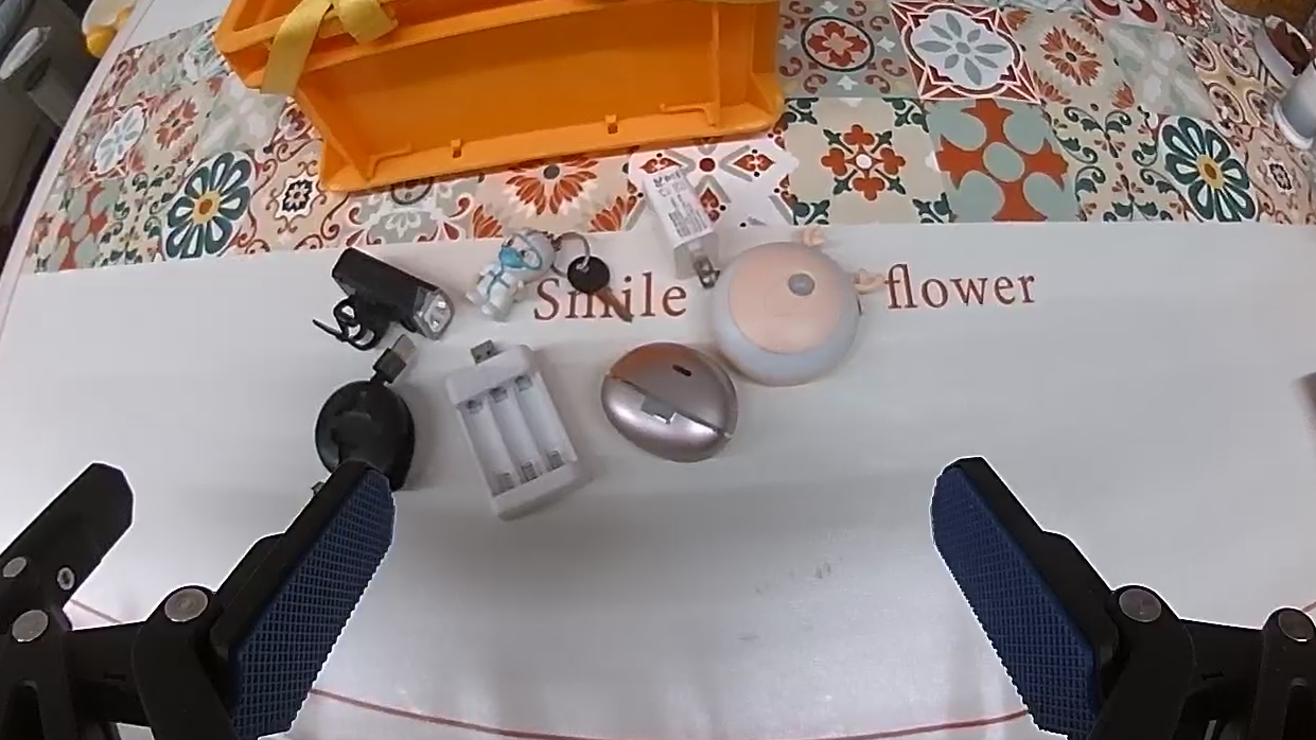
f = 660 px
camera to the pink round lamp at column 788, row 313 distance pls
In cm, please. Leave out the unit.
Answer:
29
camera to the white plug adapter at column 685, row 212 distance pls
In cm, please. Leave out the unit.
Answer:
32
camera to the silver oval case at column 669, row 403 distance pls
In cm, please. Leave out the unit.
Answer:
29
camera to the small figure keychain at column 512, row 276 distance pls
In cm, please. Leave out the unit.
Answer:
33
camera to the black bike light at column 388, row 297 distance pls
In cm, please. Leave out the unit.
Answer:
32
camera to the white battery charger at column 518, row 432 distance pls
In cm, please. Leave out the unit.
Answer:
31
